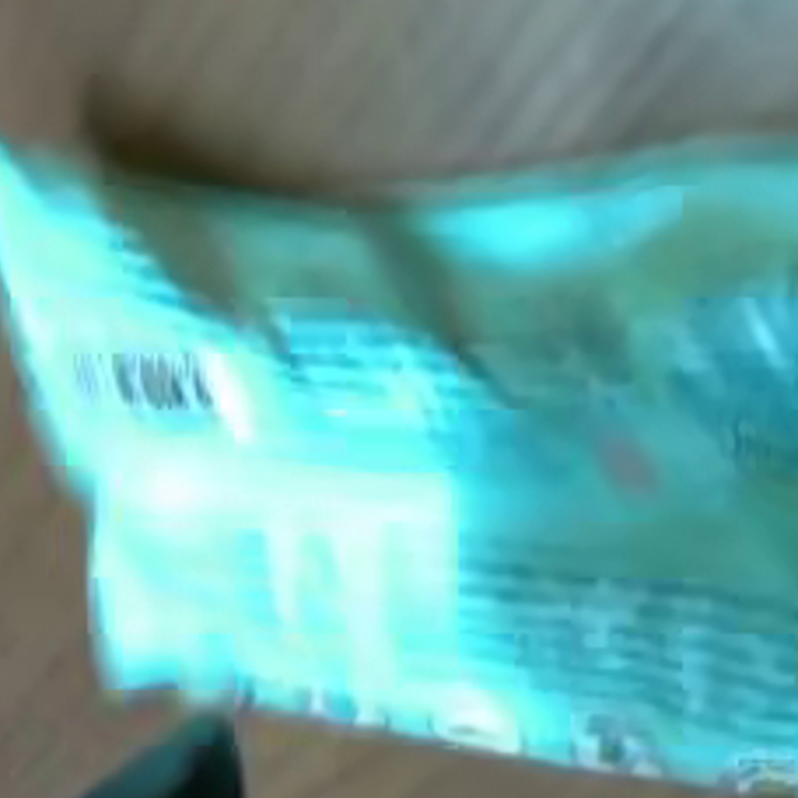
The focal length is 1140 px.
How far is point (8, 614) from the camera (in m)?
0.202
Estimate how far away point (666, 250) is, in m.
0.132
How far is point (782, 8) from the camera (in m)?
0.126
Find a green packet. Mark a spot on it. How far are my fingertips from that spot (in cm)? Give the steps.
Where the fingertips would meet: pixel (557, 780), depth ≈ 9.5 cm
Green packet: pixel (512, 435), depth ≈ 13.7 cm
Ahead = object depth − fingertip depth = 13.7 − 9.5 = 4.2 cm
Right of the fingertips ≈ -0.6 cm
Down from the fingertips ≈ -2.6 cm
Total distance = √(ahead² + right² + down²) = √(4.2² + (-0.6)² + (-2.6)²) = 5.0 cm
